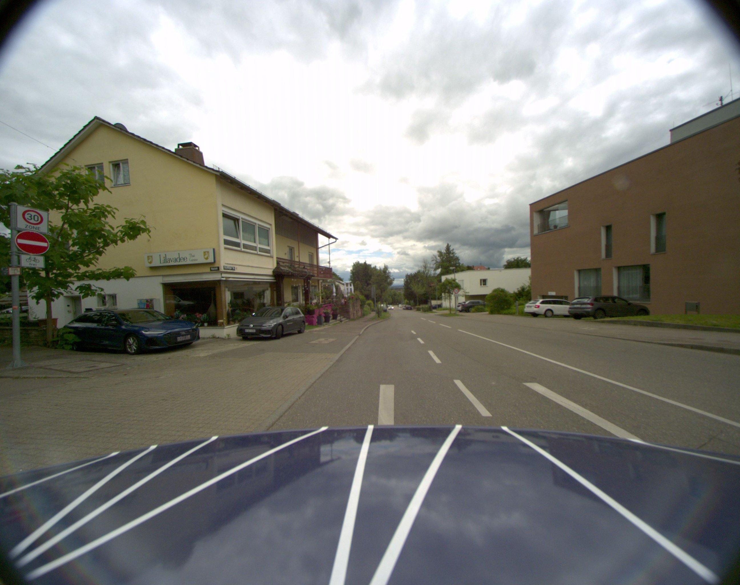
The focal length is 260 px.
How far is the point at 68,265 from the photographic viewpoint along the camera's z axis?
27.5 feet

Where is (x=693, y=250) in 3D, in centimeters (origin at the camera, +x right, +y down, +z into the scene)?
(1882, -261, 1521)

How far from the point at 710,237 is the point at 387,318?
22386mm

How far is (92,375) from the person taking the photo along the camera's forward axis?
6174mm

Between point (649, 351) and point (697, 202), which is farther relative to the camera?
point (697, 202)

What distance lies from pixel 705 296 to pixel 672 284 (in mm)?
1633

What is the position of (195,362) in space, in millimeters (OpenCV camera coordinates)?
(-5051, 1934, 7466)

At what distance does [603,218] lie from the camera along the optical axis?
20.1 metres

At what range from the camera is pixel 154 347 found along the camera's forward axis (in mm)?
8012

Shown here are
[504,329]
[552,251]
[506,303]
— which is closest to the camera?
[504,329]

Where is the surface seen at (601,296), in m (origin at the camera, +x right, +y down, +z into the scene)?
(18.51, 0.12, 20.92)

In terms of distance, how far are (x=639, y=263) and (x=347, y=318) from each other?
22563 millimetres

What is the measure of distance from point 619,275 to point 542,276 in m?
6.80

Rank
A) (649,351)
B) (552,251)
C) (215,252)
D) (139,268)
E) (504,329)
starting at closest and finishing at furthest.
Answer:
(649,351)
(215,252)
(139,268)
(504,329)
(552,251)

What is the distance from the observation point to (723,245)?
552 inches

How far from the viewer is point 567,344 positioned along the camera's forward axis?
362 inches

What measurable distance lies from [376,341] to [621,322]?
12.3 metres

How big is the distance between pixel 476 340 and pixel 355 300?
21.2m

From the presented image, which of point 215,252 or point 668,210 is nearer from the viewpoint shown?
point 215,252

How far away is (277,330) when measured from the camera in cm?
1109

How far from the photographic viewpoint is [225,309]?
11.9 m

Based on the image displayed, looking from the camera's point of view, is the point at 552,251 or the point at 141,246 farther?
the point at 552,251

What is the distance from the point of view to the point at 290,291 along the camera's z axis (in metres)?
20.1
